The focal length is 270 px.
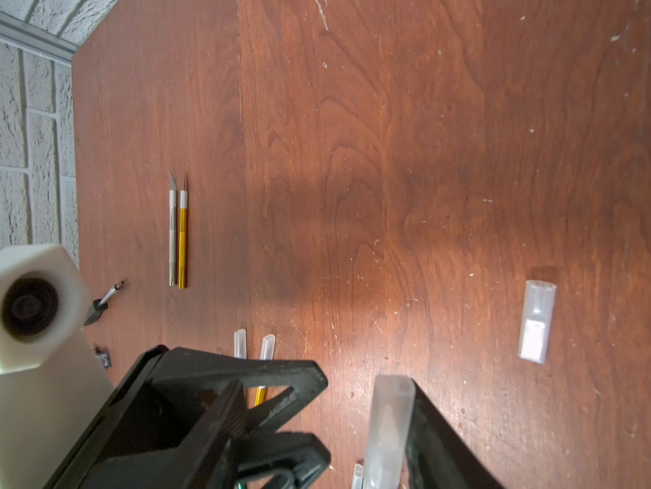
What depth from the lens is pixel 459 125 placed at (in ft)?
0.557

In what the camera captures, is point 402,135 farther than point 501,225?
Yes

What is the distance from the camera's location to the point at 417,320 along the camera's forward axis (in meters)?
0.188

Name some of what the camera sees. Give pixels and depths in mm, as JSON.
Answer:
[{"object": "protective caps", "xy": [536, 321], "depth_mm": 145}, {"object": "counter", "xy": [409, 126], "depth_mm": 186}, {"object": "carving knives", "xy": [182, 242], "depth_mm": 332}]

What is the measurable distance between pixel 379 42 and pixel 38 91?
74.0 cm

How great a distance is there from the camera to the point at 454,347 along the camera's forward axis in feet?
0.578

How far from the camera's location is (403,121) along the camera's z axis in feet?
0.619

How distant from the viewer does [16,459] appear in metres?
0.093

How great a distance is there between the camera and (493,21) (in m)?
0.158

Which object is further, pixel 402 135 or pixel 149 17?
pixel 149 17

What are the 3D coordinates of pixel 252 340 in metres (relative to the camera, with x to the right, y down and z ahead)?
(-0.074, 0.091, 0.279)

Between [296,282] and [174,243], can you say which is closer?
[296,282]

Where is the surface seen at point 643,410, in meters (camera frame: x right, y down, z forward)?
(0.151, 0.074, 0.133)

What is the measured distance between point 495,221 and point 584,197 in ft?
0.130

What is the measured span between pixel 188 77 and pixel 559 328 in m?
0.409

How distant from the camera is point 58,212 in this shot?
57.6 cm

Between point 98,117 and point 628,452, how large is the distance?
2.370ft

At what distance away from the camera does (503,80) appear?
0.514 feet
